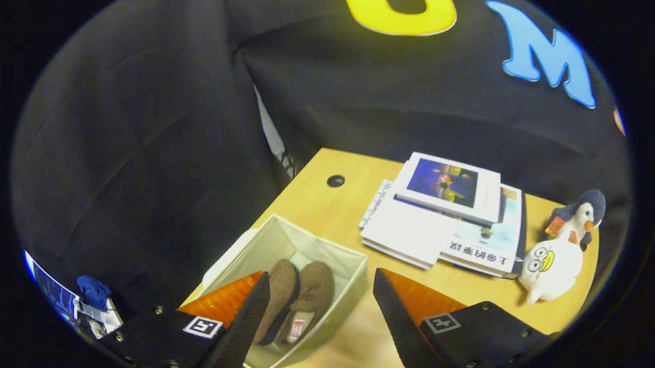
the desk at x=348, y=202 depth (from camera): 59 centimetres.
3D dist point x=329, y=100 to point x=346, y=256: 60 centimetres.
nearest pick (point x=226, y=334, the magazine at x=483, y=250): Point x=226, y=334.
point x=329, y=100 depth estimate: 69 centimetres.
point x=258, y=148 distance from lens: 97 centimetres.
which farther point x=285, y=85 vs point x=346, y=256: Point x=285, y=85.
point x=223, y=148 depth estimate: 83 centimetres.
distance camera to point x=386, y=135: 67 centimetres.
